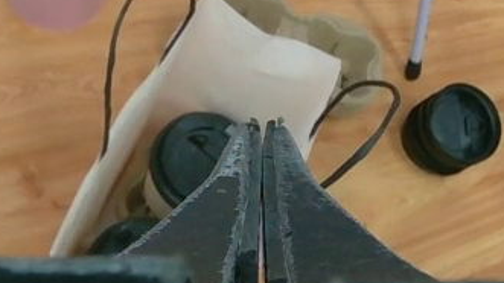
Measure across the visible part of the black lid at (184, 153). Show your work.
Physical span ≈ 8.0 cm
Opposite edges: (154, 184), (222, 116)
Span in pixels = sqrt((222 - 154)^2 + (184 - 116)^2) = 96 px
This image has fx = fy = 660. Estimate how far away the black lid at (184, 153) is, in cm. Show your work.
Distance = focal length * physical span / span in pixels = 660 * 8.0 / 96 = 55.0 cm
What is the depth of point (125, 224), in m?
0.506
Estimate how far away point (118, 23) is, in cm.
72.0
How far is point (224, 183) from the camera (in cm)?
10.3
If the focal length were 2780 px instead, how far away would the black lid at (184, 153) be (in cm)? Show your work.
Distance = focal length * physical span / span in pixels = 2780 * 8.0 / 96 = 231.7 cm
